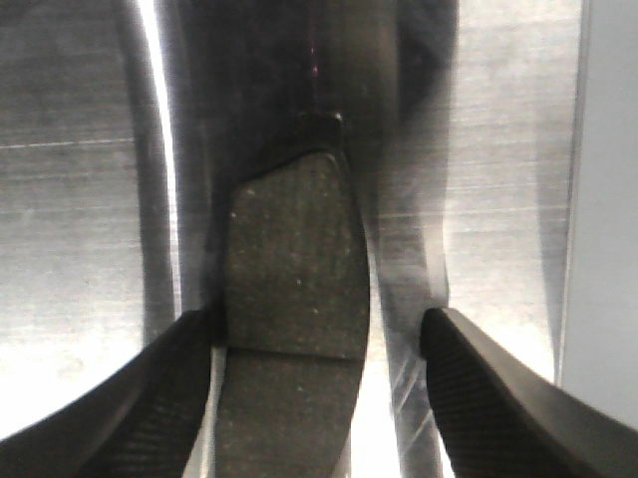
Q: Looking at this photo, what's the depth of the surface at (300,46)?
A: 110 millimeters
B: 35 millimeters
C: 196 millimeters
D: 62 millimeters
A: A
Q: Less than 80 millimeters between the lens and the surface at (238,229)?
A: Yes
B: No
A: B
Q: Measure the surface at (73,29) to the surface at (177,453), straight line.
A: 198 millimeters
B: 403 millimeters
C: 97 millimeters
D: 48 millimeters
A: C
